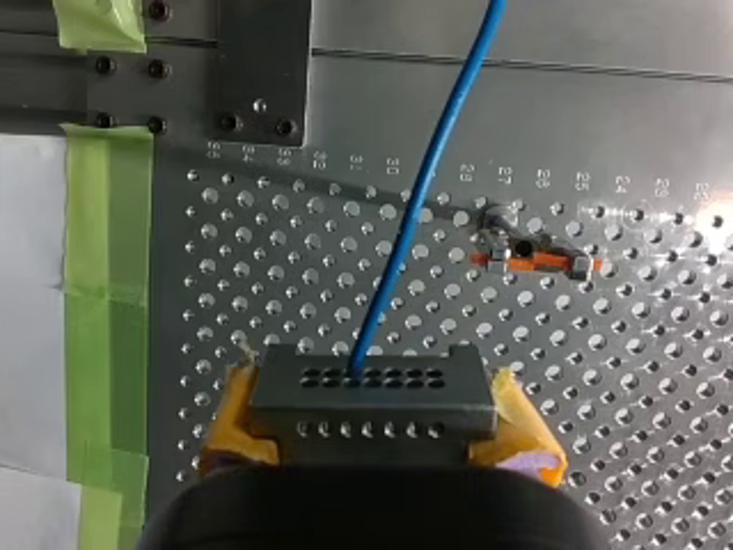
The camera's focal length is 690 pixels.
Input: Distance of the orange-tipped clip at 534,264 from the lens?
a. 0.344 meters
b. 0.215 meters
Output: b
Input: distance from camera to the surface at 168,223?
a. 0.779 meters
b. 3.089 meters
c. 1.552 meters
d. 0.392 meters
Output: d
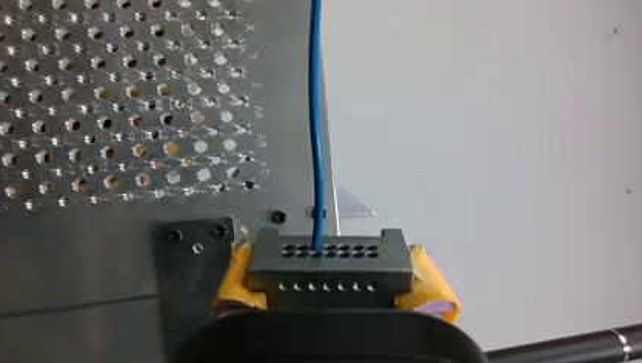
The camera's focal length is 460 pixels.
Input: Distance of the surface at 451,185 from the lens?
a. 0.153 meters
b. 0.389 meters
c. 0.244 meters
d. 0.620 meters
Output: b
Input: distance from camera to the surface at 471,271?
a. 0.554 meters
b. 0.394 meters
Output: b
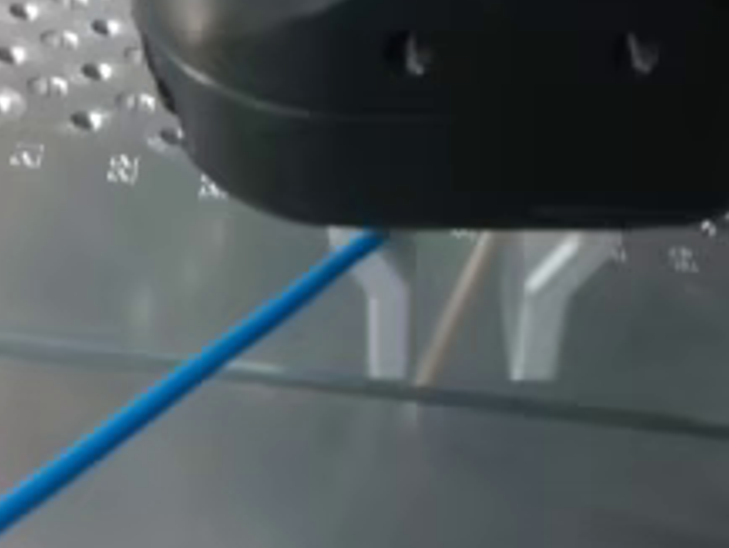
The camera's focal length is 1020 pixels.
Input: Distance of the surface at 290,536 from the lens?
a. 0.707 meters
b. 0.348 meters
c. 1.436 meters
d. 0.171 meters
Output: d
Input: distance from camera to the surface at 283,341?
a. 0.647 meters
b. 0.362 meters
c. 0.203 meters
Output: c
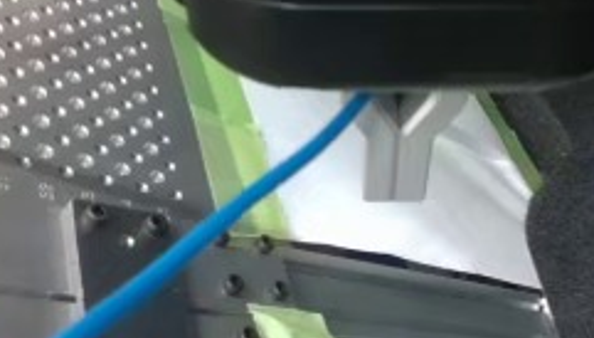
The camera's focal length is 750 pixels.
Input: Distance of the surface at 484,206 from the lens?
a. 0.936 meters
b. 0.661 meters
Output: b
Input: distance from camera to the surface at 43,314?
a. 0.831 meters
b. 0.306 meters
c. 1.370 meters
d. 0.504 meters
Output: b
